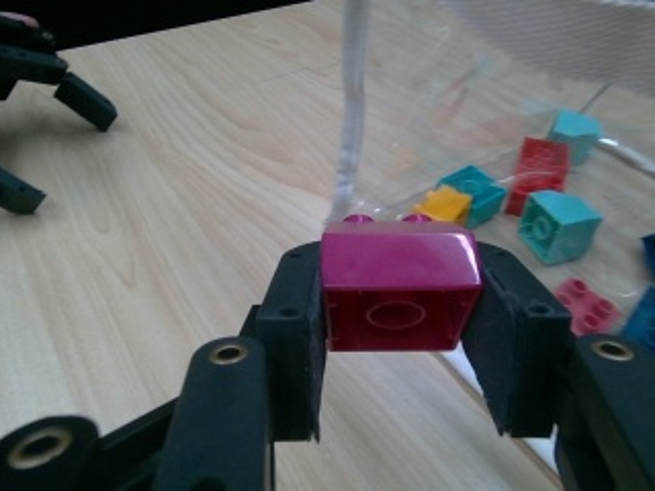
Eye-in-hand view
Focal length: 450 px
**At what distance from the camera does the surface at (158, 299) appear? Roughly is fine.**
approximately 24 cm

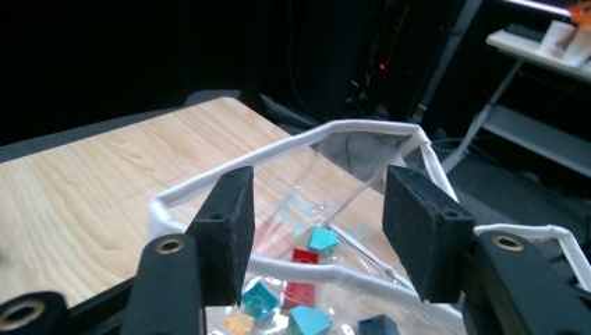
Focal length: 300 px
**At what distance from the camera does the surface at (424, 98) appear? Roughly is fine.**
approximately 203 cm

